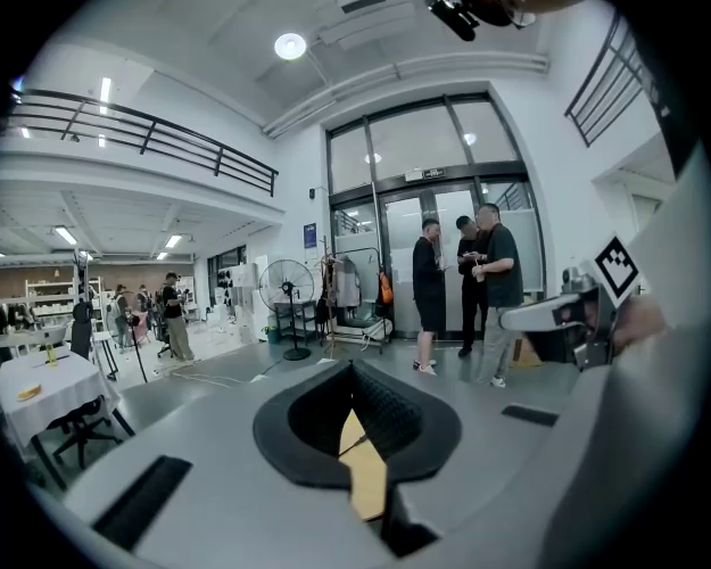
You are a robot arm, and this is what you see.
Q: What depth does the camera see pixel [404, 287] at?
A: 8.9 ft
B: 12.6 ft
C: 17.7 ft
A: A: 8.9 ft
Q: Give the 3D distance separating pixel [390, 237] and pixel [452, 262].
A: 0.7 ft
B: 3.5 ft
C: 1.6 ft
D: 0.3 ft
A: B: 3.5 ft
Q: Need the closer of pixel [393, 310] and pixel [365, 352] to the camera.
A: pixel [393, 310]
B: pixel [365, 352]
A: B: pixel [365, 352]
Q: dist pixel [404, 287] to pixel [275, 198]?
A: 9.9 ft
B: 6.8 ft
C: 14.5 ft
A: A: 9.9 ft
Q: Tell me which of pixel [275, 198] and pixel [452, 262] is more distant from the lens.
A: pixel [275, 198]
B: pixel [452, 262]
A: A: pixel [275, 198]
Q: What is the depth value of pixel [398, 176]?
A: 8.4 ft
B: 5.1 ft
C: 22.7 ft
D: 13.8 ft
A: A: 8.4 ft
